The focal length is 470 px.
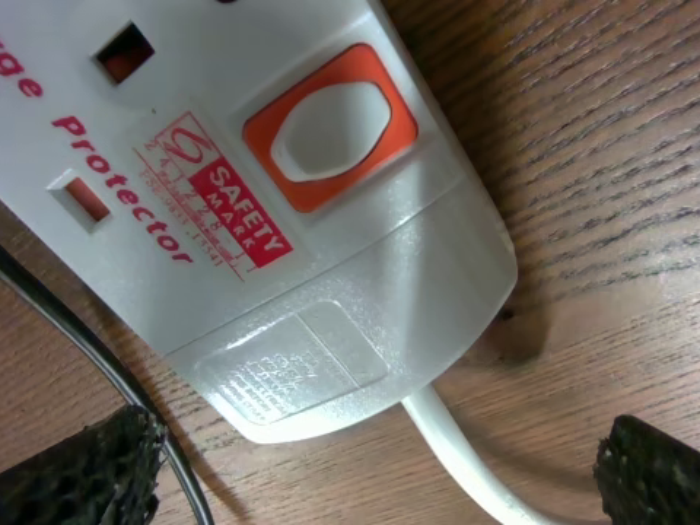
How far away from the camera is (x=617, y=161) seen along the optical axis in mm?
88

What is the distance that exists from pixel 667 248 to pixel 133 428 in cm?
11.2

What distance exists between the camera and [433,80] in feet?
0.286

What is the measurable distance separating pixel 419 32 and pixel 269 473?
13.1 cm

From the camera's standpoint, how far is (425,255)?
78 millimetres

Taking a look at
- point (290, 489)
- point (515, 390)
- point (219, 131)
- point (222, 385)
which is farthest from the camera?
point (290, 489)

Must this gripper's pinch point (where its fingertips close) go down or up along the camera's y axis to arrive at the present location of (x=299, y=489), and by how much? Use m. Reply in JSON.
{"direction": "down", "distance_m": 0.037}

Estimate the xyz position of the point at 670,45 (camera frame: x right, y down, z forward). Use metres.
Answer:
(0.056, -0.038, 0.077)

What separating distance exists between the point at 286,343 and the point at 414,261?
0.028 meters

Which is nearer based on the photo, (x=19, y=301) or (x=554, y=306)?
(x=554, y=306)

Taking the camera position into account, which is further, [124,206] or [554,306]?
[554,306]

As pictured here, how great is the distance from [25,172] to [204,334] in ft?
0.124

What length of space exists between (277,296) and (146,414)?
0.129 ft

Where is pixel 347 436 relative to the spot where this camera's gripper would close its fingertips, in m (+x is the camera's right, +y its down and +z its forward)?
(-0.007, 0.016, 0.042)

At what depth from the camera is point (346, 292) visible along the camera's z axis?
3.17 inches

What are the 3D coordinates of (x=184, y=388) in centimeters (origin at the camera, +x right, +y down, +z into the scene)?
(-4.6, 3.6, 13.7)

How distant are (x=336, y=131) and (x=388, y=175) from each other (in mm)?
10

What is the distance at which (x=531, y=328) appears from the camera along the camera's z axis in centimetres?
10.9

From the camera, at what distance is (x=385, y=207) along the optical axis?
0.244 feet

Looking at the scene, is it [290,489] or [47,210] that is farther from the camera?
[290,489]

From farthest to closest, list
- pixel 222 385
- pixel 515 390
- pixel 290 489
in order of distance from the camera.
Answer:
1. pixel 290 489
2. pixel 515 390
3. pixel 222 385

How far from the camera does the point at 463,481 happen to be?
11.0 centimetres

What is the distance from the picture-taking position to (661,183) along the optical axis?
0.089 m

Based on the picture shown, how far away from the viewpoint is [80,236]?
8.1cm

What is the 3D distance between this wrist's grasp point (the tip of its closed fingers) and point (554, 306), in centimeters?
4.8

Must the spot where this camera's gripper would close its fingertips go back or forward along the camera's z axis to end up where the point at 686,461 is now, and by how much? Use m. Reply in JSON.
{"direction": "back", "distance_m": 0.027}

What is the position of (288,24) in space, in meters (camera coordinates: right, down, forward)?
(-0.008, -0.032, 0.064)
